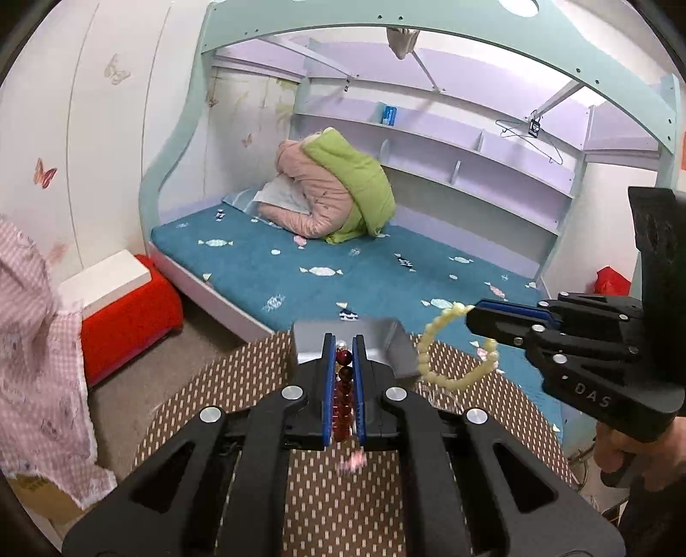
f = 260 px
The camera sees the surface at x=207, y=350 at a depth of 109.3 cm.
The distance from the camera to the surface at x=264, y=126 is 148.6 cm.
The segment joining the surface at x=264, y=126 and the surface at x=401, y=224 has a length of 113.0 cm.
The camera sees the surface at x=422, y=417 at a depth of 6.5 cm.
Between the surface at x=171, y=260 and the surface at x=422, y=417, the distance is 120.9 cm.
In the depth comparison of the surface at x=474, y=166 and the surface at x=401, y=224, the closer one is the surface at x=474, y=166.
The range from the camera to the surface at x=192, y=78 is 86.1 cm.
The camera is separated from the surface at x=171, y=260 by 98.3 cm.
